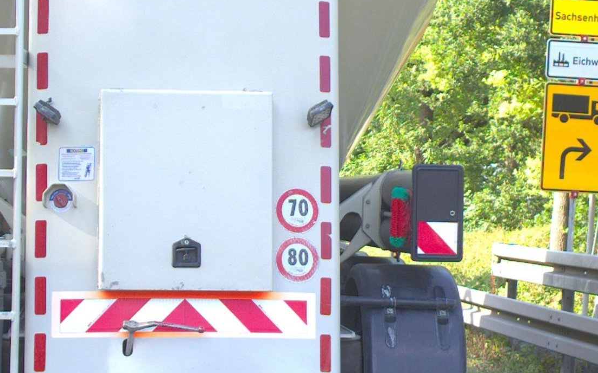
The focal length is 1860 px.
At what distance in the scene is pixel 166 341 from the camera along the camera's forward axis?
7.75 m

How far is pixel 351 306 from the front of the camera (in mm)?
7853

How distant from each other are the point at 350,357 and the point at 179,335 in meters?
0.72

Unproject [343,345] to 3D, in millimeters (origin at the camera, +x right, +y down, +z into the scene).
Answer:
(191, 672, 7912)

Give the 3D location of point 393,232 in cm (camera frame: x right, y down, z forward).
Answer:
(46, 22, 911)

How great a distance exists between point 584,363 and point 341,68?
20.4 ft

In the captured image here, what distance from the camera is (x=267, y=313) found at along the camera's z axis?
307 inches

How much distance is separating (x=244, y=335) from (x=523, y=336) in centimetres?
749

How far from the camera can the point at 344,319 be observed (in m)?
7.93

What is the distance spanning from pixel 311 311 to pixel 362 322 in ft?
3.97

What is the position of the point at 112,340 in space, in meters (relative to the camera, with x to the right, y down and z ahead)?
(-0.78, 0.64, 7.72)

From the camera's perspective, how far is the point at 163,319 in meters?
7.72

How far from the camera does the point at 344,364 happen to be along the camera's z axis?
7.88 metres

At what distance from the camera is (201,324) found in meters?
7.73

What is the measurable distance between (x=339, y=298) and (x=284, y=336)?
0.96 ft

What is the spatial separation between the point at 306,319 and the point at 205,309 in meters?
0.42

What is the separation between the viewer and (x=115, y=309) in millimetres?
7792

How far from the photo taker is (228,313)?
25.5 feet
